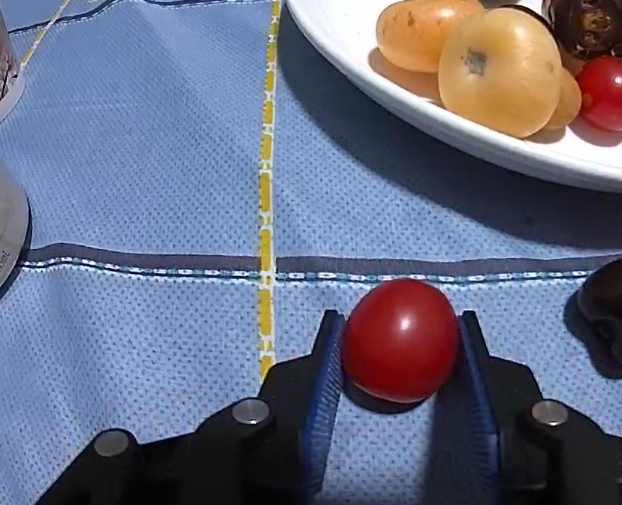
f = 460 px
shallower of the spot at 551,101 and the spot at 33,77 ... The spot at 551,101
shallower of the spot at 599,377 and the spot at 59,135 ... The spot at 599,377
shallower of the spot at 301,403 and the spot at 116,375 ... The spot at 301,403
